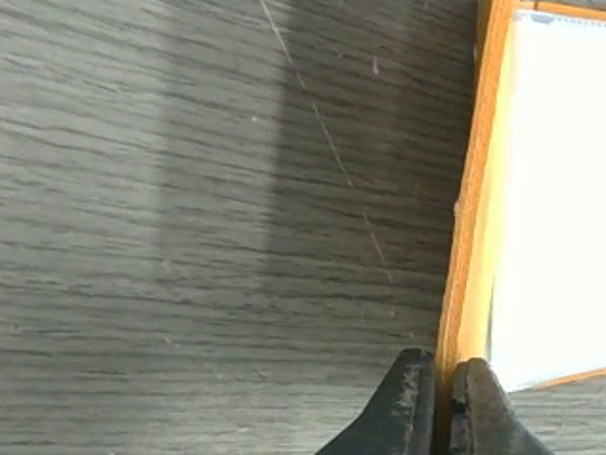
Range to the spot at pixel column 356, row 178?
19.5 centimeters
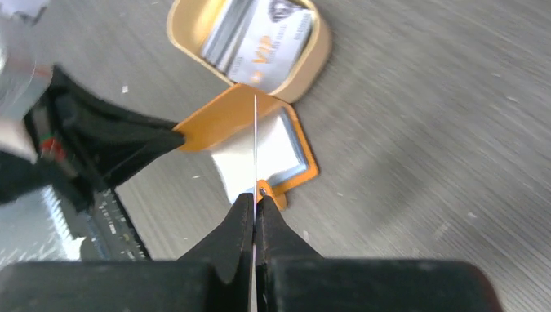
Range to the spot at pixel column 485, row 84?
27.5 centimeters
